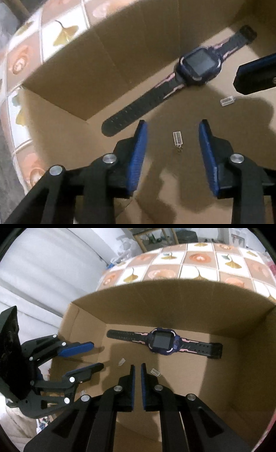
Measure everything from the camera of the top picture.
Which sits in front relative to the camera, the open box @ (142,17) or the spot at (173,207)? The open box @ (142,17) is closer to the camera.
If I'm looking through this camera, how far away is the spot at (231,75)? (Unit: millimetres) Estimated at 197 mm.
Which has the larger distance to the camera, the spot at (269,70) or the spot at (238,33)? I'd go with the spot at (238,33).
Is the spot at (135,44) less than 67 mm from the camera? No
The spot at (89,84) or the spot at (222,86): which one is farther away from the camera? The spot at (222,86) is deeper.
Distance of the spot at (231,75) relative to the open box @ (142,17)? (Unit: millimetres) Approximately 135 mm.
